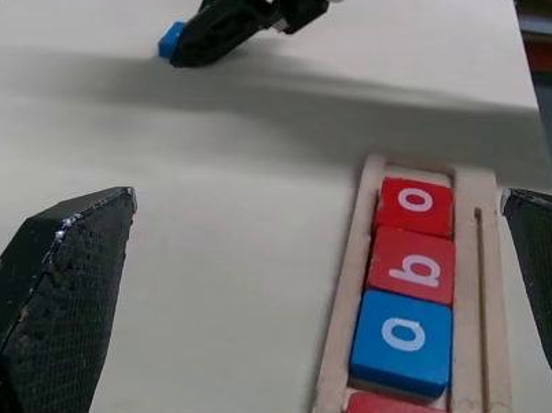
[request] Which one's nearer, point column 59, row 406 or point column 449, row 224?
[reply] Point column 59, row 406 is closer.
[request] Tell me the distance from the viewpoint to point column 537, row 260.
[reply] It's 9.2 cm away.
[request] Could you work out the distance between point column 59, row 406 and point column 363, row 229?
[reply] About 18.4 cm, straight-line.
[request] What's the camera's distance to point column 312, row 291?
[reply] I'd estimate 22.3 cm.
[request] Work out how far point column 41, row 291 is from the camera's viewpoint.
[reply] 6.6 cm.
[request] How far into the scene is point column 363, row 229, counting from the camera?
[reply] The camera is 24.1 cm from point column 363, row 229.
